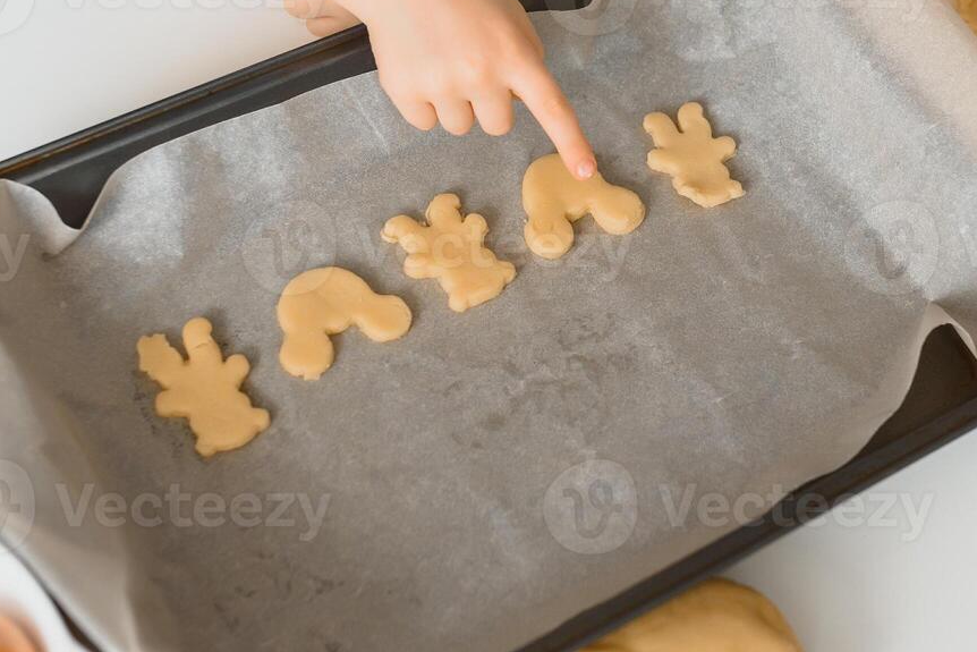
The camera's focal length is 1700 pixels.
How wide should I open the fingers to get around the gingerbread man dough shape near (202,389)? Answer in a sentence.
The gingerbread man dough shape near (202,389) has a width of 39 mm.
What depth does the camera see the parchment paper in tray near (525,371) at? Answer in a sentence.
The depth of the parchment paper in tray near (525,371) is 666 mm.
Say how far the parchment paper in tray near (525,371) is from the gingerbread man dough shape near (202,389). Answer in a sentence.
Taking depth into account, the parchment paper in tray near (525,371) and the gingerbread man dough shape near (202,389) are 123 mm apart.
